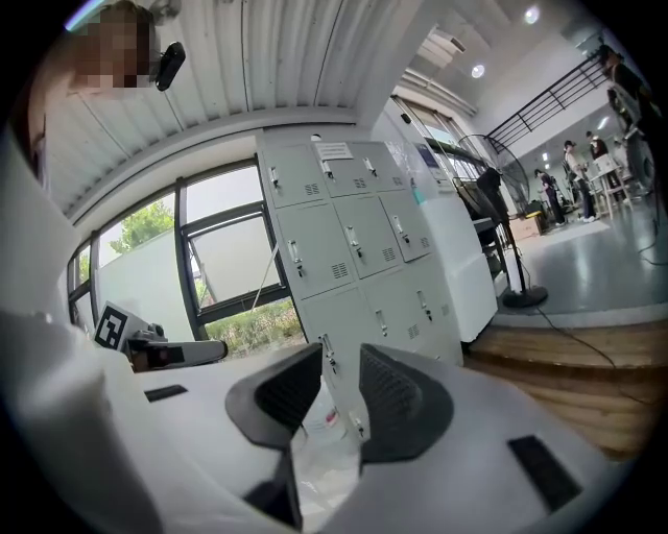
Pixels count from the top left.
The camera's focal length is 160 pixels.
What is the depth value of point (232,292), in m? 1.25
Tell me the distance from the camera to point (413,256). [m] 0.87
In this picture, how far from the camera is point (237,231), in m? 1.35
Looking at this photo, what's the depth of point (217,174), in m? 1.35
